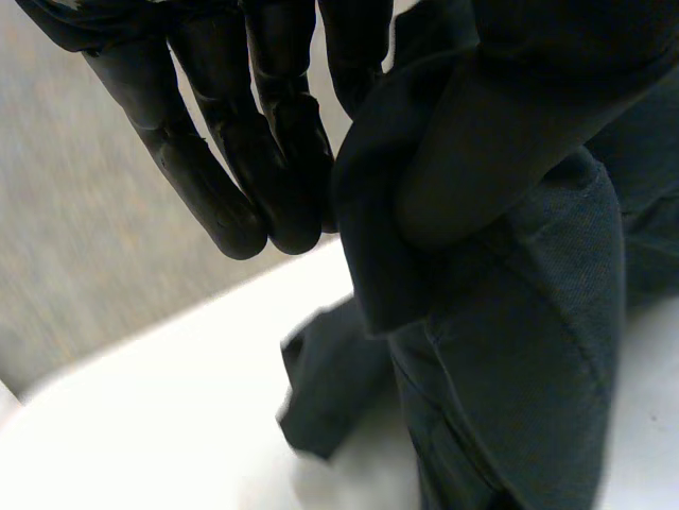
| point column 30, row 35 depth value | 53.1cm |
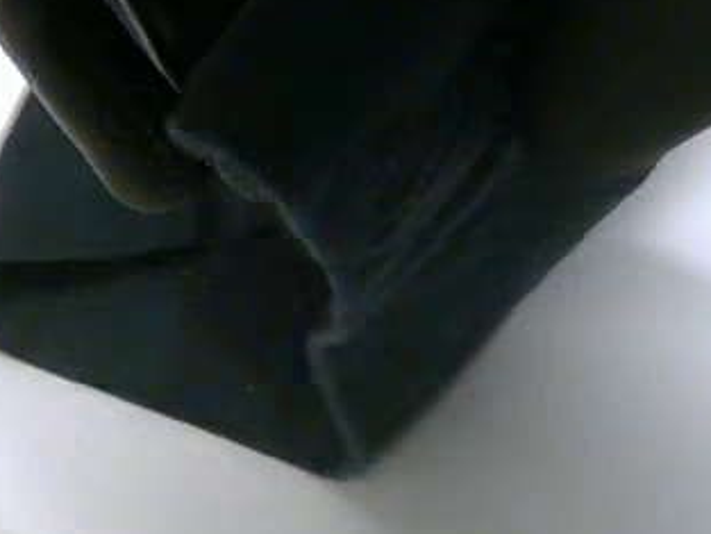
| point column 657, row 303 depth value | 22.7cm |
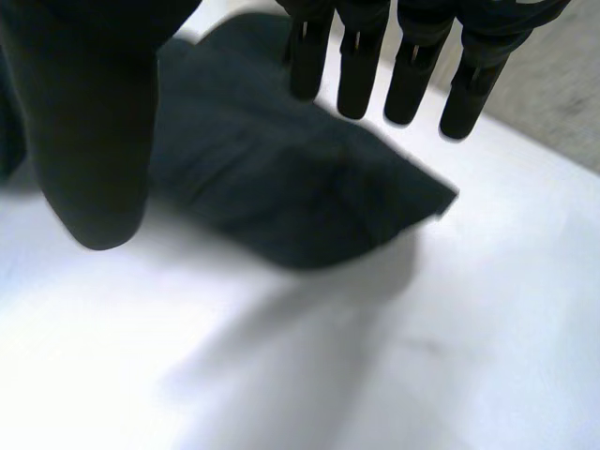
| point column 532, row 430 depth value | 23.3cm |
